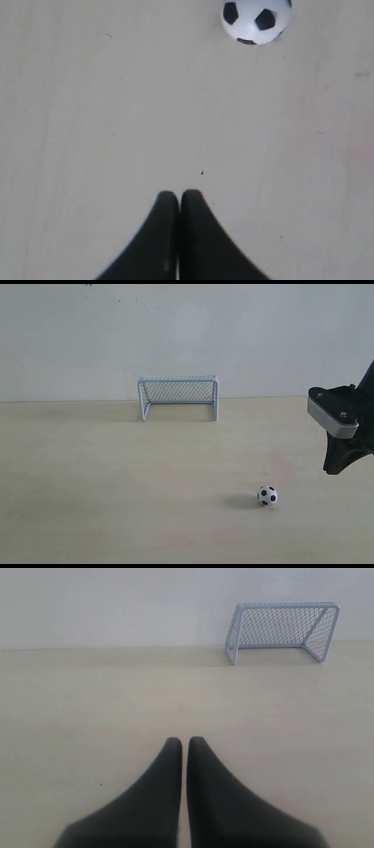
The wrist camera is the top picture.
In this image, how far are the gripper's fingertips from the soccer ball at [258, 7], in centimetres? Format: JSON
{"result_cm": 11.0}
